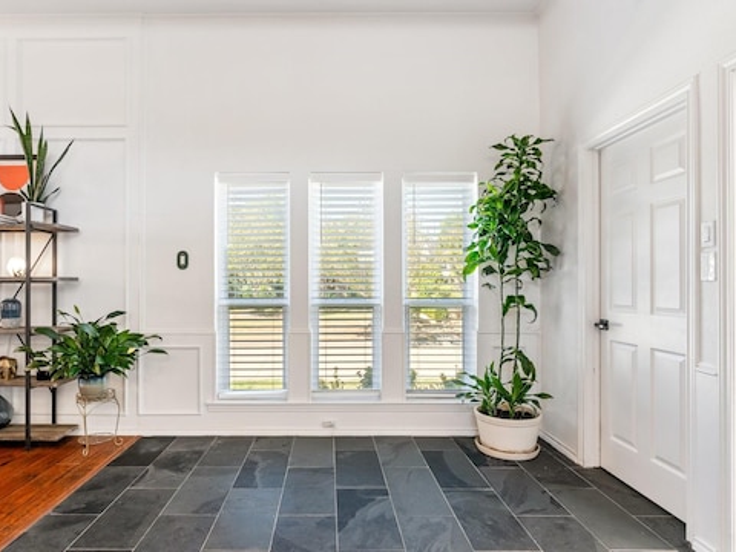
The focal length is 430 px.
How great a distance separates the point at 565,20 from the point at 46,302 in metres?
4.26

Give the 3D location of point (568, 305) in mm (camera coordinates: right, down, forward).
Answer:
(1327, 202, 3042)

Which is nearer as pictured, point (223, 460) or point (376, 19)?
point (223, 460)

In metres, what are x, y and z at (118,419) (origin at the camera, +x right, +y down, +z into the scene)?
(-1.88, 1.08, 3.11)

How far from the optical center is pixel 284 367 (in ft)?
10.8

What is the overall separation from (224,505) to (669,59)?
3141 millimetres

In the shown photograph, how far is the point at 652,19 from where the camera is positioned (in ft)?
7.59

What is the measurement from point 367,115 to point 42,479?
324cm

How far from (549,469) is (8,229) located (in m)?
3.92

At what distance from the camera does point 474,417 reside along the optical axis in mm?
3324

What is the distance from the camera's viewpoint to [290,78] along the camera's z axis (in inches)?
129

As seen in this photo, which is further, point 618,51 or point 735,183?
point 618,51

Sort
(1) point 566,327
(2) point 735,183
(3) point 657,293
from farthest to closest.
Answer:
(1) point 566,327, (3) point 657,293, (2) point 735,183

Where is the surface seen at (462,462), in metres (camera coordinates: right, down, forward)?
(0.60, 1.21, 2.88)

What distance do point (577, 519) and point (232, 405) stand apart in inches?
89.9

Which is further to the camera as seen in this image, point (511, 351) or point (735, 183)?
point (511, 351)

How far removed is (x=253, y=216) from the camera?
328 centimetres

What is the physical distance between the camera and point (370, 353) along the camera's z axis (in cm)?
337

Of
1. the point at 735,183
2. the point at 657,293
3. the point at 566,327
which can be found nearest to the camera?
the point at 735,183

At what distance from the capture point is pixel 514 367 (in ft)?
10.3

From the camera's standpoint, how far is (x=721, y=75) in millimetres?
1926

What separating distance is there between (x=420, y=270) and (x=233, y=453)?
6.19 feet

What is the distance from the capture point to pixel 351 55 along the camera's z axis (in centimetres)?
333
